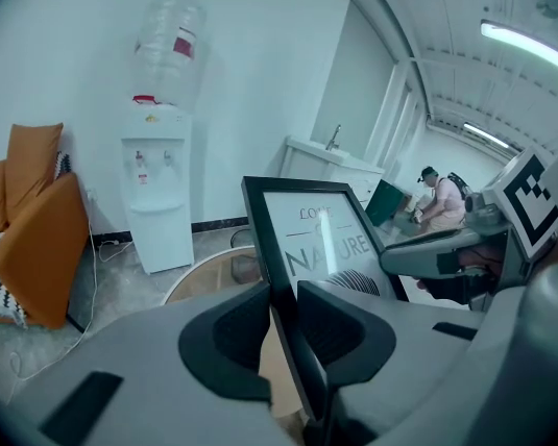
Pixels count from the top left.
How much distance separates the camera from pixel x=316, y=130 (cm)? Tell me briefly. In this image, the depth of pixel x=316, y=130 is roughly 142.0 centimetres.
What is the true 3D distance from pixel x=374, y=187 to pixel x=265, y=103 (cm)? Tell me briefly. Going straight from pixel x=374, y=187 to pixel x=265, y=103 covers 137.3 centimetres.
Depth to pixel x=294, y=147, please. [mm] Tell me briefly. The depth of pixel x=294, y=147 is 1079 millimetres.
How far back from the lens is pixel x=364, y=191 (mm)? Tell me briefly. Seen from the camera, pixel x=364, y=191 lies at a depth of 1368 millimetres.
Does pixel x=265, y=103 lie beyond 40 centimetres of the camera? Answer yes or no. Yes.
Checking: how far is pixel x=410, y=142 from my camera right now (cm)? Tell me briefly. Pixel x=410, y=142 is at a depth of 299.1 centimetres.
